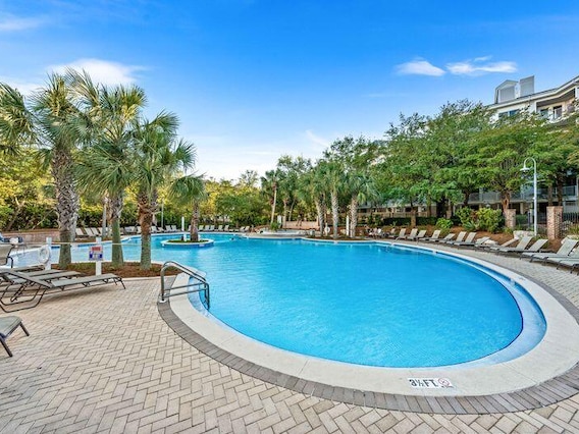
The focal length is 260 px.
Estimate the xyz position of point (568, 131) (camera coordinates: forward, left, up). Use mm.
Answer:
(16028, -18264, 5564)

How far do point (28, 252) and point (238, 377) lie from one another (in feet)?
55.1

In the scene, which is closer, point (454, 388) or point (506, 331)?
point (454, 388)

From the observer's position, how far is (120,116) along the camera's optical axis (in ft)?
28.7

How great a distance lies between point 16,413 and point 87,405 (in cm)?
56

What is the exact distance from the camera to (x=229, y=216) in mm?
32986

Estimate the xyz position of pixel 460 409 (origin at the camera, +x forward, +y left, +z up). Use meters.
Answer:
(2.35, -1.60, -1.79)

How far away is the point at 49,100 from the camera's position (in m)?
8.38

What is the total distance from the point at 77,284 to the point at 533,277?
41.8 feet

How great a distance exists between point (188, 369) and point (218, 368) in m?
0.36

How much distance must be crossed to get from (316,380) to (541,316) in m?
5.10

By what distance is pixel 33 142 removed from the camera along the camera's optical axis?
8400mm

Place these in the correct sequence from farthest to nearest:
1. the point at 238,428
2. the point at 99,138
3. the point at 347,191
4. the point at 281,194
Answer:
1. the point at 281,194
2. the point at 347,191
3. the point at 99,138
4. the point at 238,428

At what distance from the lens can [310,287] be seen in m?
8.34

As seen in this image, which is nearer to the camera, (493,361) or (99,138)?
(493,361)

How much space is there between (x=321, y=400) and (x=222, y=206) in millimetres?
30224

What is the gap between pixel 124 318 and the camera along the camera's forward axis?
196 inches

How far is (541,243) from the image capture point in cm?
1084

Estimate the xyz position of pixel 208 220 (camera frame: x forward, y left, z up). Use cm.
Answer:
(3646, 1091, -48)

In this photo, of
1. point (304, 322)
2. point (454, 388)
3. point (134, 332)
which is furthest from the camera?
point (304, 322)

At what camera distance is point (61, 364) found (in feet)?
11.1

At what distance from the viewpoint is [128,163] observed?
27.6 feet
